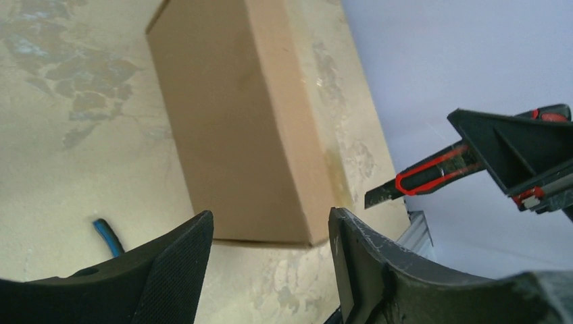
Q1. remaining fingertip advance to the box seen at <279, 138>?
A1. 80 millimeters

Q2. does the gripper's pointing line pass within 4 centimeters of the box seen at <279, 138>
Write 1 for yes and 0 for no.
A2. 1

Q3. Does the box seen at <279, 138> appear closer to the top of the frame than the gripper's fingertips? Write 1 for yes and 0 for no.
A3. 1

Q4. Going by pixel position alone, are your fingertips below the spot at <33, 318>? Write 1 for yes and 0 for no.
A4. 0

